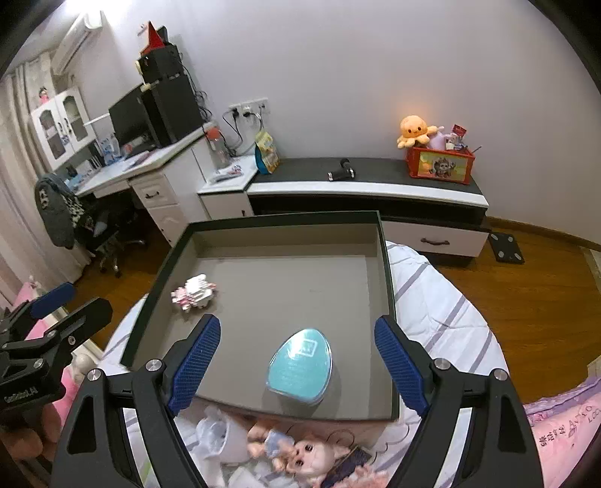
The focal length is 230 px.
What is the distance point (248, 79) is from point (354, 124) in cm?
62.7

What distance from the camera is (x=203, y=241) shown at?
1.147ft

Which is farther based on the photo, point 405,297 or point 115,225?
point 115,225

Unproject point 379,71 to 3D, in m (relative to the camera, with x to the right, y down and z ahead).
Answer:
(0.401, -0.897, 0.794)

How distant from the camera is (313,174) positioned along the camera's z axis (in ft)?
3.644

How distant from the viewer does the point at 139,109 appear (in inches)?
39.82

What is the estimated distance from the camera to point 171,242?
1321 millimetres

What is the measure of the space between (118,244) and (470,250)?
2518mm

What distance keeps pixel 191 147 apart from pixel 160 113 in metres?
0.274

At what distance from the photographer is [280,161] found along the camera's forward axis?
1294mm

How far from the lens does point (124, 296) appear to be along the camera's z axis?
133.6 cm

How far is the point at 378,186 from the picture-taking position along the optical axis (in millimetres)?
946

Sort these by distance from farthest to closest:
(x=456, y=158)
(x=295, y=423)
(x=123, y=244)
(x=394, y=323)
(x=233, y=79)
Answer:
(x=123, y=244) → (x=233, y=79) → (x=456, y=158) → (x=295, y=423) → (x=394, y=323)

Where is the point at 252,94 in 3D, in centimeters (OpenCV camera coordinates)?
(-24.0, -90.2, 104.0)

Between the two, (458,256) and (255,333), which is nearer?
(255,333)

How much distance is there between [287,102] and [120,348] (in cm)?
126.6

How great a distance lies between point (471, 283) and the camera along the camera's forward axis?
0.954m
